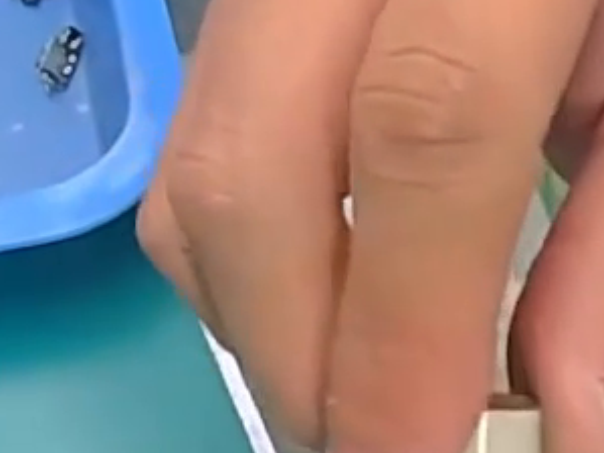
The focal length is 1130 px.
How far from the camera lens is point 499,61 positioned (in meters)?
0.11

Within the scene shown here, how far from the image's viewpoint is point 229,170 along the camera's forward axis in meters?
0.12

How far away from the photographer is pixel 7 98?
1.199 ft

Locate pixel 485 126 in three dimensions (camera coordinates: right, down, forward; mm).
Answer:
(18, -10, 113)

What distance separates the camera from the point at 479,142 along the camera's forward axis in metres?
0.11

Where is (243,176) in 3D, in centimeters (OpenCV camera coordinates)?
(-0.7, -0.6, 12.5)

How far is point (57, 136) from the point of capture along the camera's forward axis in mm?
360

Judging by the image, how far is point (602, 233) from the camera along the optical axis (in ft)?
0.45

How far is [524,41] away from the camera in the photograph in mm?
116

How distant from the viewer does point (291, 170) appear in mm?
127

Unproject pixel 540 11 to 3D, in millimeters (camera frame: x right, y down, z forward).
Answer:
(24, -22, 117)

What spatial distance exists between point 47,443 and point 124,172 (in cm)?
7.6

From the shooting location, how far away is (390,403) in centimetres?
11.9
